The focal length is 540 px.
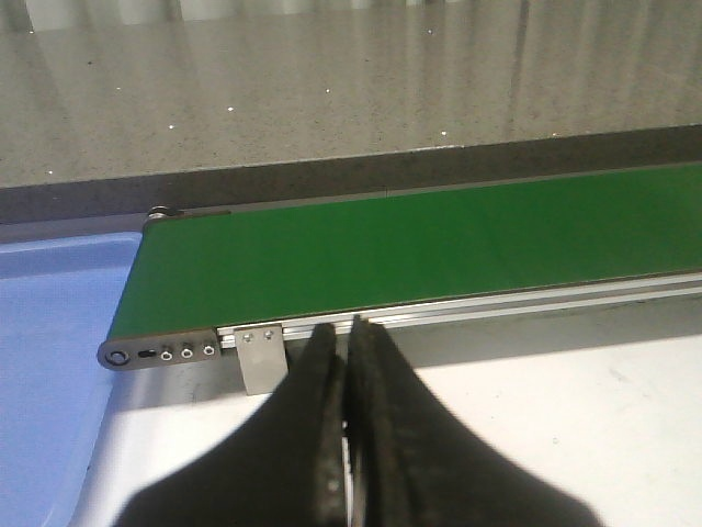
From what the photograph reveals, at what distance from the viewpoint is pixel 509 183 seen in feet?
1.697

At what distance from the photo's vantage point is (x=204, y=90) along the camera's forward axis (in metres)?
0.709

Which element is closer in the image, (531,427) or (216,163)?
(531,427)

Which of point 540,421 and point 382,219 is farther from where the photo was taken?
point 382,219

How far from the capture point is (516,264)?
0.419m

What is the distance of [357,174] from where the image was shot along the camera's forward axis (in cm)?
54.0

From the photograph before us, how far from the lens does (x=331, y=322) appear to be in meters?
0.381

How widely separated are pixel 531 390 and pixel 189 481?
385 mm

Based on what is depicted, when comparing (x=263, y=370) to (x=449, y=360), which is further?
(x=449, y=360)

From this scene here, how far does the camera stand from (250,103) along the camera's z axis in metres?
0.663

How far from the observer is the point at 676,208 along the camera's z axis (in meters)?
0.468

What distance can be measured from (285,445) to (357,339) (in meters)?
0.040

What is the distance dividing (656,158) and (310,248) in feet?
1.262

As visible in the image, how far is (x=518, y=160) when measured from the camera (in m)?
0.552

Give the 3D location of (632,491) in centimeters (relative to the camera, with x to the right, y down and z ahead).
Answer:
(17.5, 15.8, 33.9)

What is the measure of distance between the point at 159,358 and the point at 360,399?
31.0cm

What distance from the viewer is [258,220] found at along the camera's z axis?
0.490 meters

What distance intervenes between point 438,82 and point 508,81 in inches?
3.41

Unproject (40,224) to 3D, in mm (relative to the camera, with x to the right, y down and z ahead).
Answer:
(-311, -15, 541)

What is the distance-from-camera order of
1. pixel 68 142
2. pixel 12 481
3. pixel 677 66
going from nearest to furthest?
pixel 12 481, pixel 68 142, pixel 677 66

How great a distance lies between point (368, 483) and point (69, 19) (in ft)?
3.851

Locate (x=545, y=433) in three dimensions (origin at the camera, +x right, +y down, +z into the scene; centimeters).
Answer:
(13.5, 13.5, 37.6)

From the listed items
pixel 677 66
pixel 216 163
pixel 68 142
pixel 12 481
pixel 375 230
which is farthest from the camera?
pixel 677 66
